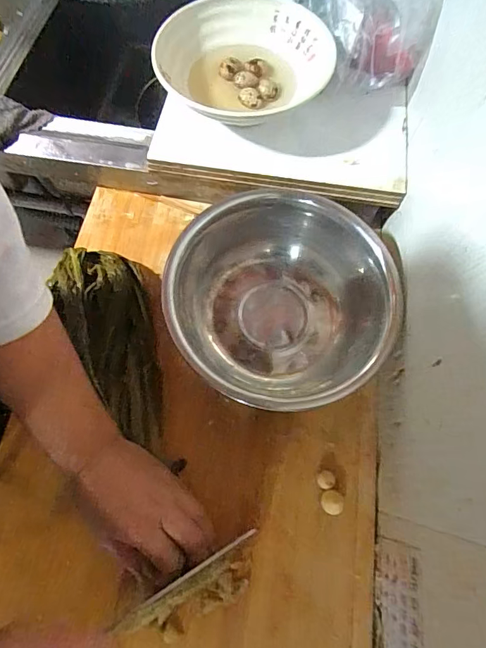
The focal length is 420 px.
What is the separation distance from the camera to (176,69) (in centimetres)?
48.0

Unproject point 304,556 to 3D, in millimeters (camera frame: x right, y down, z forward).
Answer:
(57, 215, 434)

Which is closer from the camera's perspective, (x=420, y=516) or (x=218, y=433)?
(x=420, y=516)

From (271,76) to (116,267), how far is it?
0.301 meters

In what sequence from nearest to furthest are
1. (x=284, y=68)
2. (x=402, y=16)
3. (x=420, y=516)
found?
1. (x=420, y=516)
2. (x=402, y=16)
3. (x=284, y=68)

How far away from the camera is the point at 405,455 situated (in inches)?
15.40

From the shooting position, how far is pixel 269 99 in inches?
18.87

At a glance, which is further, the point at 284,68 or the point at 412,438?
the point at 284,68

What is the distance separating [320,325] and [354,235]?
0.112 meters

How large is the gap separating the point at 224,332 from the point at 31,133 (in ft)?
1.199

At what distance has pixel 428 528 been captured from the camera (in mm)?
335

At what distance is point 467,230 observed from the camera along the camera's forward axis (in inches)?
21.94

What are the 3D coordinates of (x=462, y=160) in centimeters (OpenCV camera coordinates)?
(26.7, -20.1, 50.8)

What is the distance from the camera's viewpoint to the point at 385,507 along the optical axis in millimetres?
435

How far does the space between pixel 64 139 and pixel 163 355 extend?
1.027ft

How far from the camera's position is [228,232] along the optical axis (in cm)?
49.6

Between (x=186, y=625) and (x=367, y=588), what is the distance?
16.7cm

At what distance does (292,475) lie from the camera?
45.7 cm

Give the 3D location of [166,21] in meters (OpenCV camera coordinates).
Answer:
(-0.086, -0.343, 0.440)

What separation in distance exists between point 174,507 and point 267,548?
110 millimetres

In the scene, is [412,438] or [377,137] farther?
[377,137]

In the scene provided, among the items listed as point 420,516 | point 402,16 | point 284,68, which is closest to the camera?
point 420,516

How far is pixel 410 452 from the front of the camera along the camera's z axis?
0.380 meters
